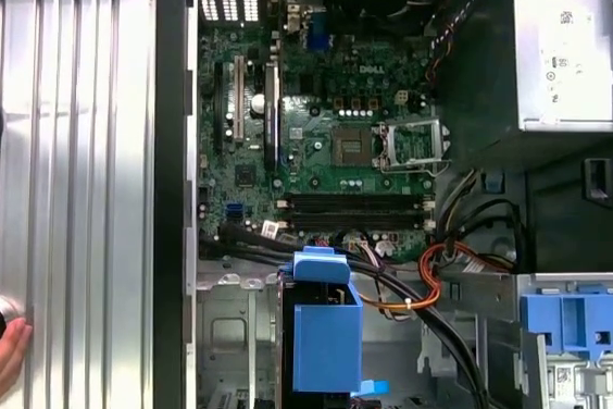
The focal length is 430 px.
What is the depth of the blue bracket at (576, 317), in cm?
29.6
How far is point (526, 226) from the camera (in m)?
0.46
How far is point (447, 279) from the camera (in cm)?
40.8
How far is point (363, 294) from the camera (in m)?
0.46
